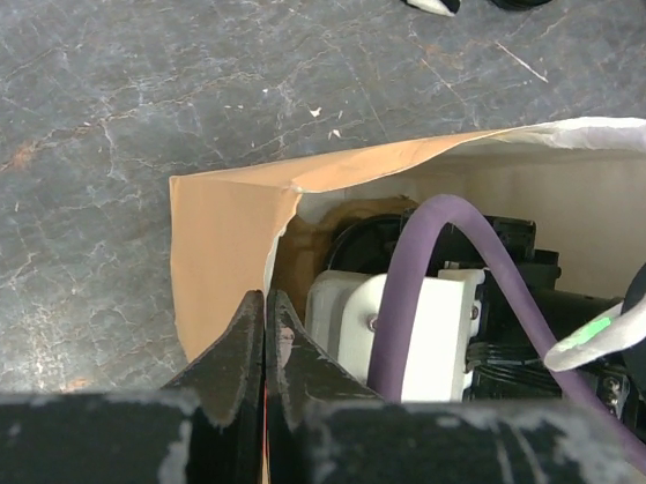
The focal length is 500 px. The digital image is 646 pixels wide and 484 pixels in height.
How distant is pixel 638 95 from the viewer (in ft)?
1.867

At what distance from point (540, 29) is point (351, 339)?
496 millimetres

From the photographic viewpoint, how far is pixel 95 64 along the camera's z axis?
36.2cm

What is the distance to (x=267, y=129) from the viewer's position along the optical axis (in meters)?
0.408

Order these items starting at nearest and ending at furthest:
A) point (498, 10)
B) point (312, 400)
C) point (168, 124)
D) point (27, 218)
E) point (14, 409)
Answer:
point (14, 409), point (312, 400), point (27, 218), point (168, 124), point (498, 10)

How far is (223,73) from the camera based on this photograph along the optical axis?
0.399 meters

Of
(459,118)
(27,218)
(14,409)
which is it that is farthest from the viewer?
(459,118)

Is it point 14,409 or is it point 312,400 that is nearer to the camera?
point 14,409

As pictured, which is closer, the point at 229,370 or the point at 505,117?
the point at 229,370

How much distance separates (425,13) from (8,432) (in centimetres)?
51.5

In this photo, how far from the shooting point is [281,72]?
1.370 ft

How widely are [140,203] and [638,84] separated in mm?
537

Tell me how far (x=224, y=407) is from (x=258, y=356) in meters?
0.027

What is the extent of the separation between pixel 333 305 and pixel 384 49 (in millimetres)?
363

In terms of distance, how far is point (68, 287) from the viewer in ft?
1.116

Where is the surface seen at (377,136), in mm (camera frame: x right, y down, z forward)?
(46, -92, 445)

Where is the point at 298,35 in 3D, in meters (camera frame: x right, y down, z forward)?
(-0.022, -0.178, 0.427)

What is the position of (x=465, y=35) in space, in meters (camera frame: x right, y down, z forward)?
(0.134, -0.199, 0.493)

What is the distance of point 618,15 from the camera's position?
0.572m

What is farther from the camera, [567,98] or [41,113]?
[567,98]

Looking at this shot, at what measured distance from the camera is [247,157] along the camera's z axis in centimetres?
40.0

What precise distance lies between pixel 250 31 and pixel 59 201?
0.207 m

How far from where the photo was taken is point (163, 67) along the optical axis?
38.1 centimetres
